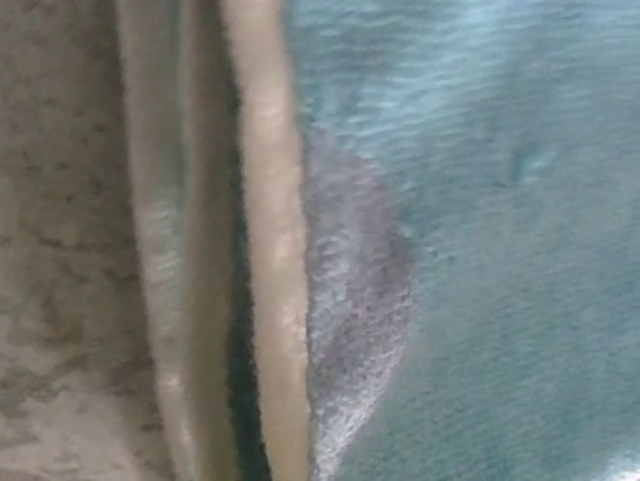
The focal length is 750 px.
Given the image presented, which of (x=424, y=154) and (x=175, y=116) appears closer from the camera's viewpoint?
(x=175, y=116)

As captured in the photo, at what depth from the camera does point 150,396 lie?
0.11 m

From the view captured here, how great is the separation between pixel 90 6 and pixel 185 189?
2.6 centimetres

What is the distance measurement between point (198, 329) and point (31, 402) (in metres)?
0.03

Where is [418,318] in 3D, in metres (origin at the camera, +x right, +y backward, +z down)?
(0.018, -0.134, 0.014)

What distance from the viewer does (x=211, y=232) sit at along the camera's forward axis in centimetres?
10.4

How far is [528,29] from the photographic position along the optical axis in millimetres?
126

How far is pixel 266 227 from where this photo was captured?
94 millimetres

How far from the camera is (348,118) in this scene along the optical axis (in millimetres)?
113

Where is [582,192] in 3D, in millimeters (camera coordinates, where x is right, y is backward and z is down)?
(50, -146, -9)

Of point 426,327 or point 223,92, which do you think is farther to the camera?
point 426,327

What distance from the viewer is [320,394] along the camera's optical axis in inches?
4.86

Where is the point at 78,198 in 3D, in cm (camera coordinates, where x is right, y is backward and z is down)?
(-3.2, -9.8, -0.6)

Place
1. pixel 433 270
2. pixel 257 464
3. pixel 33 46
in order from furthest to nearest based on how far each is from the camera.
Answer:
pixel 433 270
pixel 257 464
pixel 33 46

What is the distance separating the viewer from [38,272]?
98mm

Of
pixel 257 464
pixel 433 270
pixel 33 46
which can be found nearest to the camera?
pixel 33 46

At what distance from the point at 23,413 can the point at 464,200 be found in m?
0.08

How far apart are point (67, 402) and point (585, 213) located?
4.02 inches

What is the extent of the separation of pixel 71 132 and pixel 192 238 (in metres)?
0.02

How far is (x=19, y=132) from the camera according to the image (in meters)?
0.09

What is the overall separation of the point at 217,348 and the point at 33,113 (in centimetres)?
4.1

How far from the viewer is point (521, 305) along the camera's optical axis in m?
0.15

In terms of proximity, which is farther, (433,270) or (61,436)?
(433,270)
